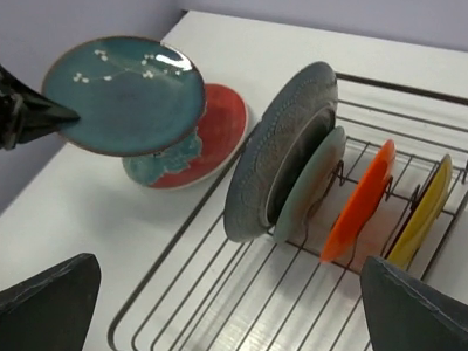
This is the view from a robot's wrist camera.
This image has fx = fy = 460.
the yellow plate at pixel 411,239 ahead of fingertips along the gripper's pointing direction (inches): 6
the blue-flowered plate at pixel 298,119 offset from gripper (L/R) (inches): right by 2
L/R offset from the jaws to the yellow plate at pixel 411,239 (inches): right by 6
fingertips to the blue-flowered plate at pixel 298,119 along approach axis (inches): 10
